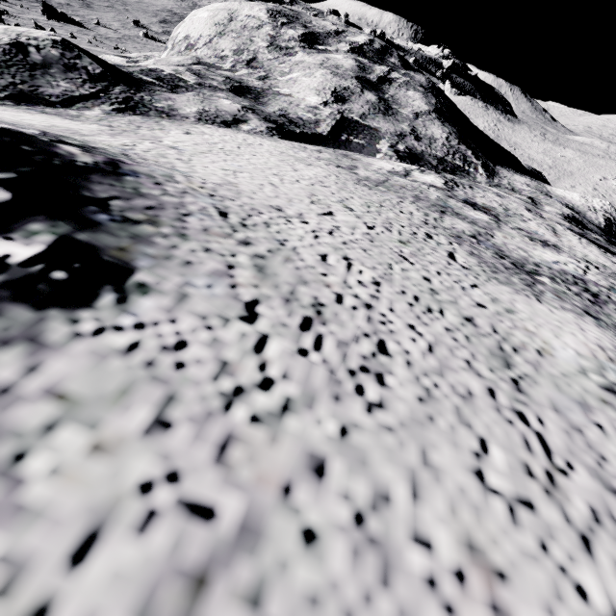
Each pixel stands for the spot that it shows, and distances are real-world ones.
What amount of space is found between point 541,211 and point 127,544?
2.69m

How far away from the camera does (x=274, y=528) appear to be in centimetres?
30

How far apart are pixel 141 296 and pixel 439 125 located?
4057 millimetres

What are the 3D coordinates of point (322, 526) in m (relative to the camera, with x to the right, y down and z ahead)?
(0.02, 0.22, 0.31)

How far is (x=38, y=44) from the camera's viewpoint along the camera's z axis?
2.10m

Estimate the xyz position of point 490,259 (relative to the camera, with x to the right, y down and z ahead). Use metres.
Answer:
(0.69, -0.18, 1.16)

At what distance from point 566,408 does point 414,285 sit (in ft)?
1.30

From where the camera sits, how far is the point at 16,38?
6.81 ft

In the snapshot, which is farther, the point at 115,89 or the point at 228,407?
the point at 115,89

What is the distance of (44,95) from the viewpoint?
6.18ft

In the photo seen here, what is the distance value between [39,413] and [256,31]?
212 inches

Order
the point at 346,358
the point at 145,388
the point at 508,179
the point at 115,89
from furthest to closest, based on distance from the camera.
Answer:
1. the point at 508,179
2. the point at 115,89
3. the point at 346,358
4. the point at 145,388

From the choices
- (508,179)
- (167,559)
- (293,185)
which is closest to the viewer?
(167,559)

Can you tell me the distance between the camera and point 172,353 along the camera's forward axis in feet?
1.35

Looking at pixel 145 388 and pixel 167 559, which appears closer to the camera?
pixel 167 559

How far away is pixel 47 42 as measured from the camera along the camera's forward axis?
2137 mm

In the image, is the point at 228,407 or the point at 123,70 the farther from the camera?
the point at 123,70

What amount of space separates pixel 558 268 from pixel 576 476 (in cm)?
117

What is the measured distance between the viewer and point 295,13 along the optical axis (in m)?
4.68

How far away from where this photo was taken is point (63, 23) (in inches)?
1344

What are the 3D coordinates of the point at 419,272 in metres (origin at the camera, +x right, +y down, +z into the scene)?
(0.32, -0.10, 0.88)

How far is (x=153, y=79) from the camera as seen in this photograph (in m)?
2.74

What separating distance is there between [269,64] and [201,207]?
4.05 m
